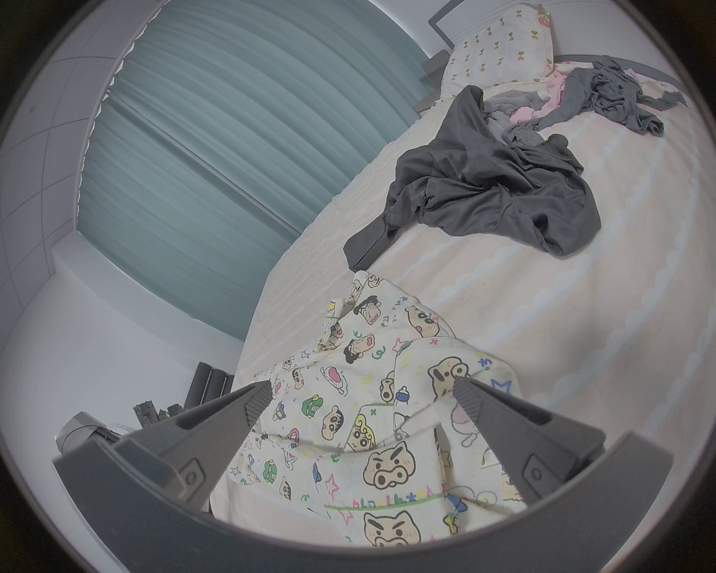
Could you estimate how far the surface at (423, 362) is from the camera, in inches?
The camera is 7.0 inches from the surface at (423, 362).
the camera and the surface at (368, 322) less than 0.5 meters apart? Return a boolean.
True
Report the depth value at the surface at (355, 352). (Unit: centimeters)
I'd estimate 28.3 centimeters.
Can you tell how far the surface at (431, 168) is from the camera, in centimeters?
25.5 centimeters from the camera.
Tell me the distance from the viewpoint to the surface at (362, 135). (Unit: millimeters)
Somewhere near 1137 millimeters.
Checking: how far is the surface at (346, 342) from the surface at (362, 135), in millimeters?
Straight line: 1421 millimeters.
